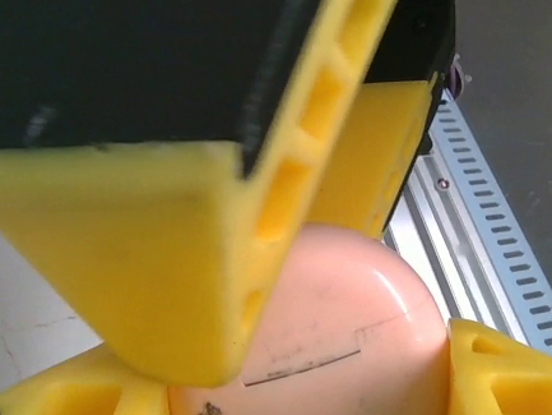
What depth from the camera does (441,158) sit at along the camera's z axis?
415 mm

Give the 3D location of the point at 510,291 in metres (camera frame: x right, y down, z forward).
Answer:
(0.171, 0.061, 0.361)

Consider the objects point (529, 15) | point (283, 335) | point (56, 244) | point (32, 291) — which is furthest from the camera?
point (529, 15)

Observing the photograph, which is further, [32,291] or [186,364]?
[32,291]

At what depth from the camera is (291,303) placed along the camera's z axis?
79 mm

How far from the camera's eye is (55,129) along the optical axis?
0.159ft

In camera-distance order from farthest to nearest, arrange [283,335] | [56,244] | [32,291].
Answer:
[32,291], [283,335], [56,244]

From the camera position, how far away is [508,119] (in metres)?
0.46

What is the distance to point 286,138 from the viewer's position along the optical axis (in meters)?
0.05

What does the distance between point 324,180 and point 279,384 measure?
1.75 inches

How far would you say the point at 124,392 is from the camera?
72 mm

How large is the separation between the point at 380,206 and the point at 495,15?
537 millimetres

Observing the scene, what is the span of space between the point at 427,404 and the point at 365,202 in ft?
0.13

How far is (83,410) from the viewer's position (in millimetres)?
74

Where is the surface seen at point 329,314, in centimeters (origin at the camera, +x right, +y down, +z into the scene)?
(0.8, 1.7, 7.9)

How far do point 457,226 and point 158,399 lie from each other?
34.8cm

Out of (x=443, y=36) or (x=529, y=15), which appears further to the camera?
(x=529, y=15)

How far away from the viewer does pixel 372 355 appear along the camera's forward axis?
8.0cm

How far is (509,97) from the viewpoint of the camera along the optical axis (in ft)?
1.57

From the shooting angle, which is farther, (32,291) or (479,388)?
(32,291)

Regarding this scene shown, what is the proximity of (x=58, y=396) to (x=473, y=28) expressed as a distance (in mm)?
560

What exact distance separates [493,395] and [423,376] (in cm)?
1.2

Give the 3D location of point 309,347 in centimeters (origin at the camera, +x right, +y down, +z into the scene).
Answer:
(0.5, 2.2, 8.0)
